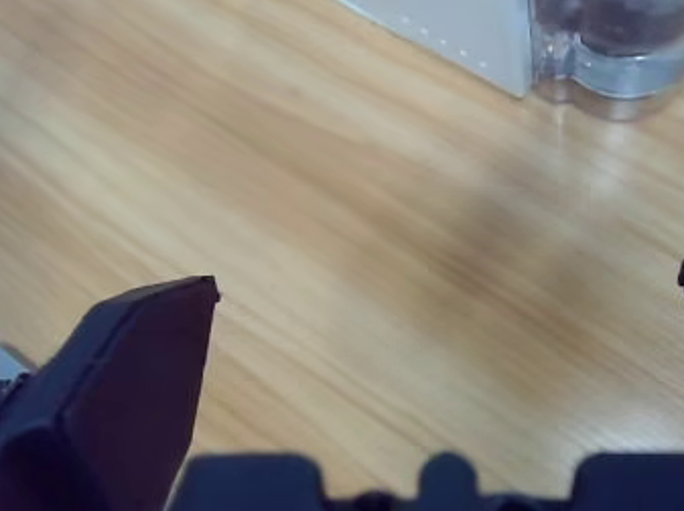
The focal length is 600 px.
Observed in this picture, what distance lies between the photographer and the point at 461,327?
0.300 m

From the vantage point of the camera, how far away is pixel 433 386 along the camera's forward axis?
29.9 cm

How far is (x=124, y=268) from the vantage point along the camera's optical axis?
1.219ft

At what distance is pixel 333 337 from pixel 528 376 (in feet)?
0.341

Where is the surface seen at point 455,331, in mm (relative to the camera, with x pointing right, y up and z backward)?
(57, -39, -301)

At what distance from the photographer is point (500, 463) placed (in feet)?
0.916

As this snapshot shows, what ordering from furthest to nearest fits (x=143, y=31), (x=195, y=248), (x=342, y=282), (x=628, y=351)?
1. (x=143, y=31)
2. (x=195, y=248)
3. (x=342, y=282)
4. (x=628, y=351)

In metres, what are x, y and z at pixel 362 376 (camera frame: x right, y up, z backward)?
(0.010, -0.063, -0.312)

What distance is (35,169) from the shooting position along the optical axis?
0.405 metres

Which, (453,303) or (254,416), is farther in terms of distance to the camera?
(254,416)

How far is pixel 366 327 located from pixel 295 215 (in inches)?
2.93

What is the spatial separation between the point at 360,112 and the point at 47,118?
19.8cm

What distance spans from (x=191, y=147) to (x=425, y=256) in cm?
15.3

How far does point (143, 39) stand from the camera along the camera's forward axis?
397mm

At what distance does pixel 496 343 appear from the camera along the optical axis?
0.293 m

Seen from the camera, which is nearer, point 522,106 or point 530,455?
point 530,455

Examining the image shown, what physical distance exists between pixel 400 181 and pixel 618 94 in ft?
0.382

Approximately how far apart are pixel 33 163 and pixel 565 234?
0.319m

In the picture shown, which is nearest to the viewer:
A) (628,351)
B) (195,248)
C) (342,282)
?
(628,351)

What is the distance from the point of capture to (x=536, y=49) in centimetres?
26.8

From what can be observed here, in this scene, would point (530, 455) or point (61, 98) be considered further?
point (61, 98)

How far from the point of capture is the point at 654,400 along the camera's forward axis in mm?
262

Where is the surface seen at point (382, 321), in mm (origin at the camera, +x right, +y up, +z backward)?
(21, -34, -315)
